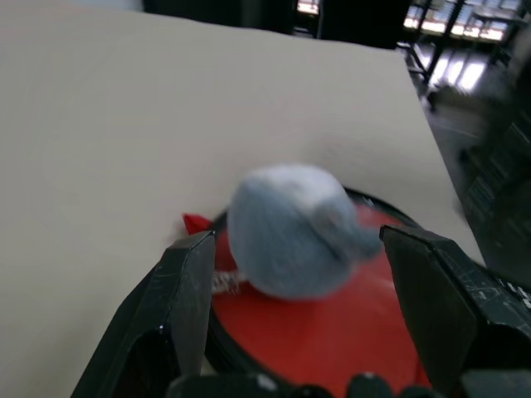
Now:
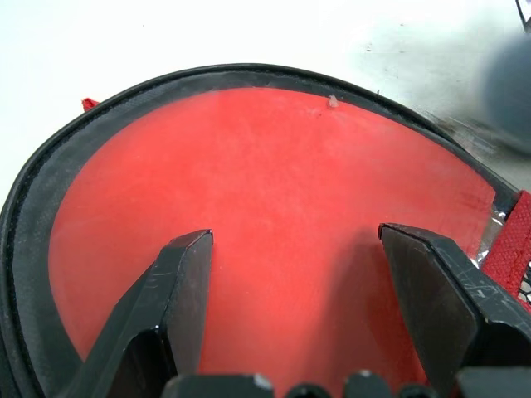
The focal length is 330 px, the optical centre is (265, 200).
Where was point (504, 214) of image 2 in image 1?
hidden
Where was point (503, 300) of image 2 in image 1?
on the gripper
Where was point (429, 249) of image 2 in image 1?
on the gripper
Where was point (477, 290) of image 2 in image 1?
on the gripper
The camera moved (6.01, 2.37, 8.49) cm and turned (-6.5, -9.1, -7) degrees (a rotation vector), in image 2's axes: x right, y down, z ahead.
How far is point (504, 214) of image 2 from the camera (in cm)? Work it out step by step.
Match in image 1: hidden, so can't triangulate
Depth by eye ≈ 11.9 cm
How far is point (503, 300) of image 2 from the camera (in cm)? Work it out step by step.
Match in image 1: it moves with the camera, so can't triangulate
Depth by eye ≈ 6.2 cm
